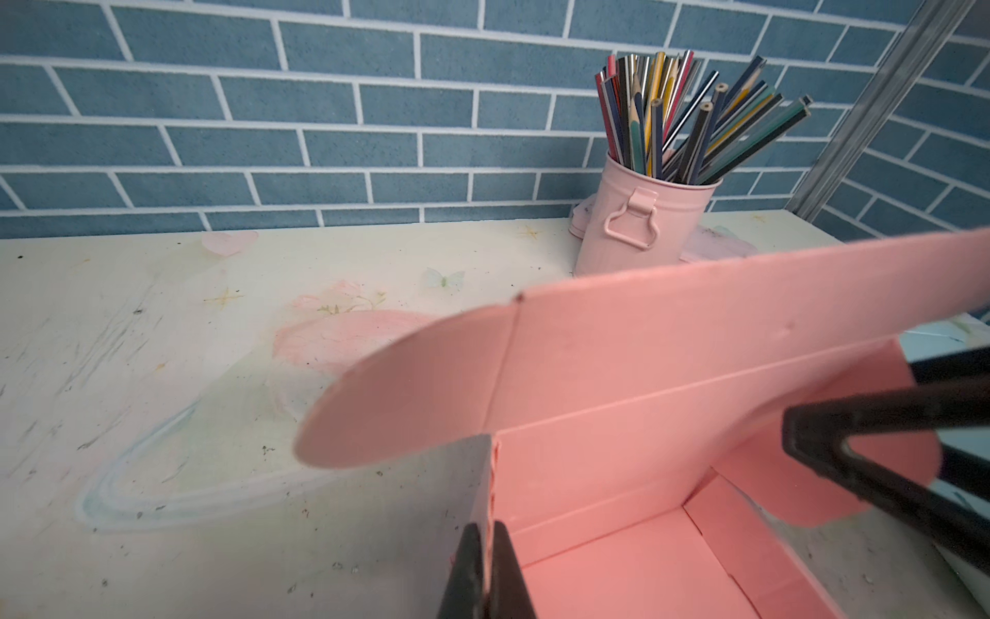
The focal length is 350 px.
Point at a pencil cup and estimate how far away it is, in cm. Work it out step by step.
Location: (647, 211)
Edge pixels: (592, 212), (687, 239)
Size in pixels = sqrt((687 - 592)^2 + (239 - 212)^2) = 99 px
Real size ≈ 8.4 cm
Distance = focal length * real size / size in pixels = 350 * 8.4 / 99 = 29.7 cm
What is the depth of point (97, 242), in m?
0.352
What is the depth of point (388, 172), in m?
0.418
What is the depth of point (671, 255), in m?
0.313
